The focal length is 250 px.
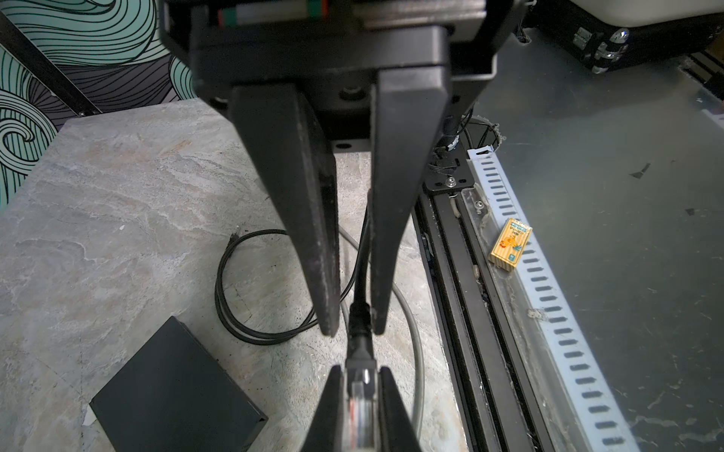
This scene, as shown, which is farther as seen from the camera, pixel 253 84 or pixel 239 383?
pixel 239 383

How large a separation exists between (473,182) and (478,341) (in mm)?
201

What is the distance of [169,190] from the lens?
1.427ft

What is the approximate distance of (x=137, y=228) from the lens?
0.403m

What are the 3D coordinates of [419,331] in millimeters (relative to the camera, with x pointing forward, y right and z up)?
(287, 71, -105)

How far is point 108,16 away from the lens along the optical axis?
1.640 feet

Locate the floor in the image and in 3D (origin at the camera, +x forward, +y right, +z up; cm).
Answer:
[627, 136], at (38.9, 41.5, 13.7)

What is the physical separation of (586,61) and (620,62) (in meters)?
0.048

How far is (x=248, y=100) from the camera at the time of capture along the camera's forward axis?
0.223 feet

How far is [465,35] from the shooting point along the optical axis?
7.3 cm

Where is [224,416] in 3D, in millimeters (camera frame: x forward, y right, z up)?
(248, -128, -168)

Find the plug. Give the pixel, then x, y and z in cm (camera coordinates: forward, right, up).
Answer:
[360, 391], at (8.0, 0.1, -4.7)

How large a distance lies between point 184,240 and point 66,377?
0.632 feet

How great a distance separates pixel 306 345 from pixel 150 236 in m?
0.302

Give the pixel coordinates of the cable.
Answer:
(358,274)

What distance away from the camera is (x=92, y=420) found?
0.278 meters

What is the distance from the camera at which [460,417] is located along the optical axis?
247 millimetres

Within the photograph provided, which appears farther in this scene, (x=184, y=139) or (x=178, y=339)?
(x=184, y=139)

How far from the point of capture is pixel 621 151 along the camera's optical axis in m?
0.376

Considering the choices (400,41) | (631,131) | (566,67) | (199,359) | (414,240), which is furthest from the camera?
(566,67)
